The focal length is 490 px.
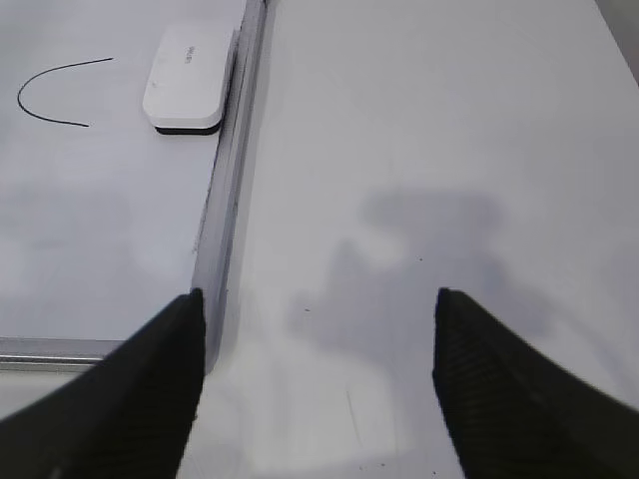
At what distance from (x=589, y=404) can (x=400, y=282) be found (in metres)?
0.266

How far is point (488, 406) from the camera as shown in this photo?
89 millimetres

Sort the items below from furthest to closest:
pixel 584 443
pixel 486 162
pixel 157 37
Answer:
pixel 157 37
pixel 486 162
pixel 584 443

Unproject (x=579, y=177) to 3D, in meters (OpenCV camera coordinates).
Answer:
(0.204, -0.035, 0.391)

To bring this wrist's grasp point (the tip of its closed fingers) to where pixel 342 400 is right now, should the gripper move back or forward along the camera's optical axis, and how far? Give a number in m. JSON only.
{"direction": "forward", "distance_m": 0.174}

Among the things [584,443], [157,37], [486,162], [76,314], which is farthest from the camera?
[157,37]

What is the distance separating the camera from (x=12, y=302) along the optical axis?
1.046ft

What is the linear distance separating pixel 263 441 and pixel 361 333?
8.8 cm

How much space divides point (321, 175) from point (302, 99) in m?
0.091

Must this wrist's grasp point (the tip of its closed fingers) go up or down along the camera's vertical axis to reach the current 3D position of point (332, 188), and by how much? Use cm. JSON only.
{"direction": "up", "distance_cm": 5.2}

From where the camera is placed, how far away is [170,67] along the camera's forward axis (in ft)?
1.328

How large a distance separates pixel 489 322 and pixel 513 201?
30.2 cm

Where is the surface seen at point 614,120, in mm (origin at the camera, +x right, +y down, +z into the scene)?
(253, -87, 427)

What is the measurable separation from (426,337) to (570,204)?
0.162 m

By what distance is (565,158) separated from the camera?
15.87 inches

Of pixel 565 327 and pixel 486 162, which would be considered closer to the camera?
pixel 565 327

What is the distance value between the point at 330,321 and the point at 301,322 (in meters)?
0.020

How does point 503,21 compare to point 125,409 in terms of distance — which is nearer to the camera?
point 125,409

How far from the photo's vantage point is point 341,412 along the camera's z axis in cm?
29.2

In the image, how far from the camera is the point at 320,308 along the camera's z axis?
0.329 metres

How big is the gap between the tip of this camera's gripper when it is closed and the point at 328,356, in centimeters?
19.9

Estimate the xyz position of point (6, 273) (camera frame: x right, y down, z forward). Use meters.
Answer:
(-0.212, 0.035, 0.332)

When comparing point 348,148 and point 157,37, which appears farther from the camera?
point 157,37

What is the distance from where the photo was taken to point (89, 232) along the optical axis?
352 millimetres

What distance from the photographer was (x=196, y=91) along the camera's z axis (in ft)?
1.285

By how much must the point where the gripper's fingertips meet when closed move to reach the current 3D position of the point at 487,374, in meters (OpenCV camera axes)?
(0.031, 0.002, -0.032)

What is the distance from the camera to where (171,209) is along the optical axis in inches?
14.31
